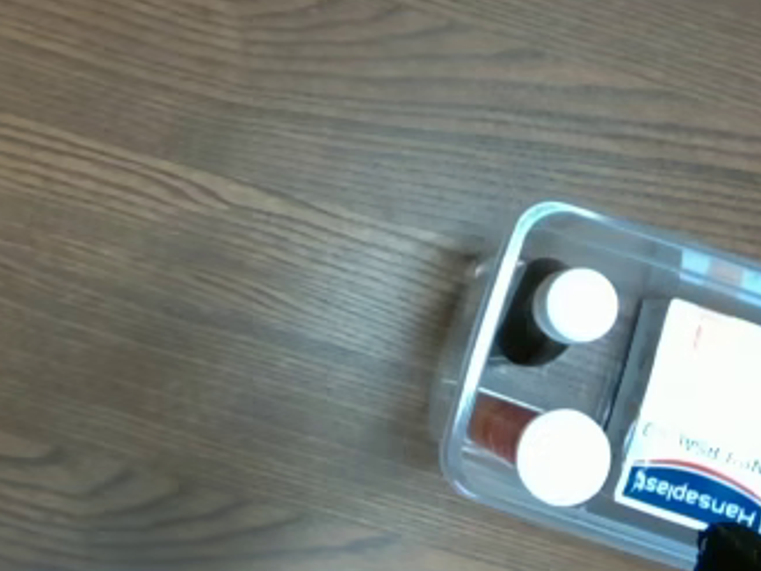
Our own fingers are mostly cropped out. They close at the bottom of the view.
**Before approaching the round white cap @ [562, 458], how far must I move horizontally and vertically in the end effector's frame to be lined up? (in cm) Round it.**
right 8, down 10

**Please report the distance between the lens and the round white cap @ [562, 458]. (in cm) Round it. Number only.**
27

